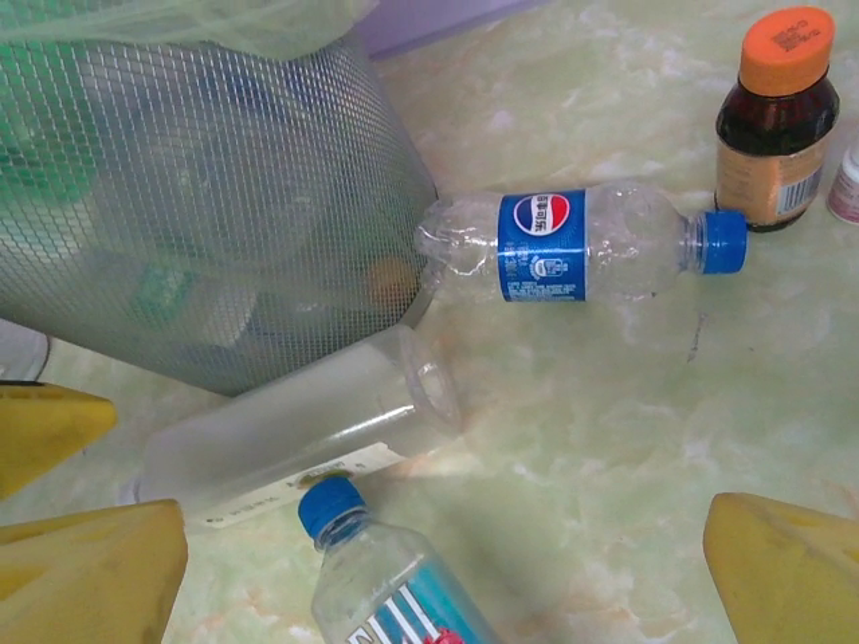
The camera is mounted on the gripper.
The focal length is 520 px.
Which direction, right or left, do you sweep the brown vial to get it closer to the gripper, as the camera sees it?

left

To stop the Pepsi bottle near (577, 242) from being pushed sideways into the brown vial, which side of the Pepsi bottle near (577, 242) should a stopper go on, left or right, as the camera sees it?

right

